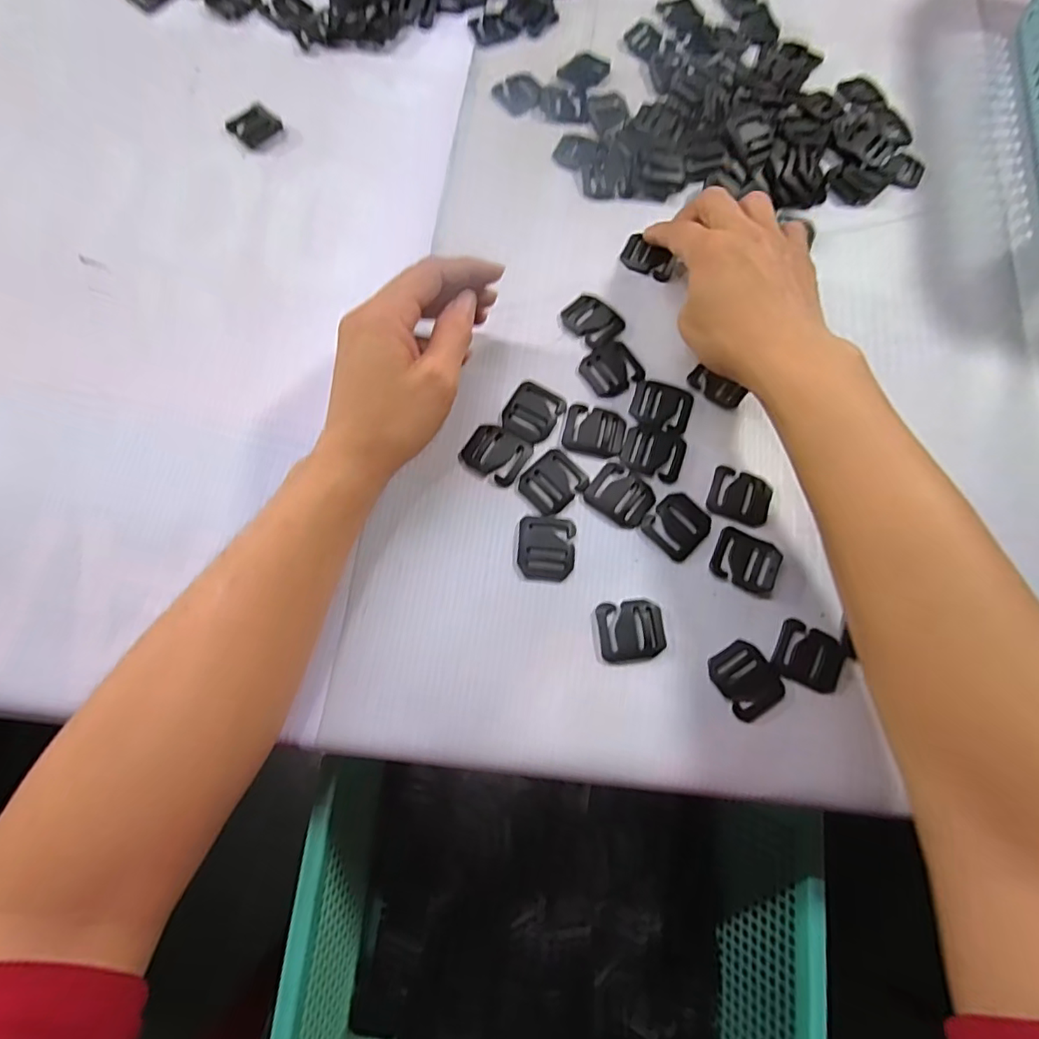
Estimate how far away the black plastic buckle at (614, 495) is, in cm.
31.0
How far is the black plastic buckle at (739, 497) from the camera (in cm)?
31.4
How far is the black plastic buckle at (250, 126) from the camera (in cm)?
38.5
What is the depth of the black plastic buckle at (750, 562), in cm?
30.2
